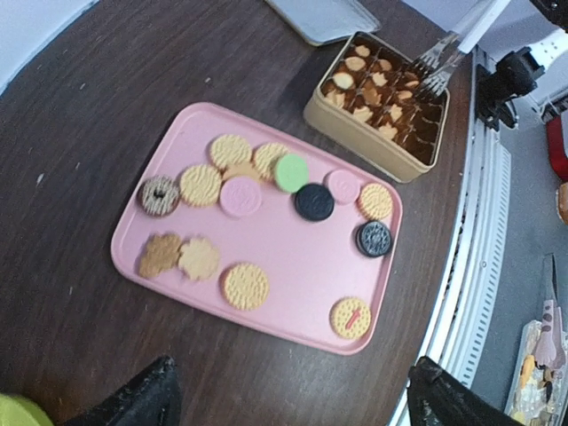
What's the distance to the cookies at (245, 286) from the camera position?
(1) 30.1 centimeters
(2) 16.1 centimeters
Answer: (1)
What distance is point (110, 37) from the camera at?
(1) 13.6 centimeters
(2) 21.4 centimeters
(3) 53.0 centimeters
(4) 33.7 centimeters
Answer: (4)
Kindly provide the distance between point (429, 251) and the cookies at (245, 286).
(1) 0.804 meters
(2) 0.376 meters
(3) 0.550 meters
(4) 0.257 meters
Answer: (4)
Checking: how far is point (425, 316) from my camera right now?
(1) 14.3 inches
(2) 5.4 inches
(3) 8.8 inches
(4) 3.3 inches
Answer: (1)
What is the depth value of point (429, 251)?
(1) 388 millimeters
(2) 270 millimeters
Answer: (1)
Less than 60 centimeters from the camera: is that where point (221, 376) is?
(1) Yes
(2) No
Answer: (1)
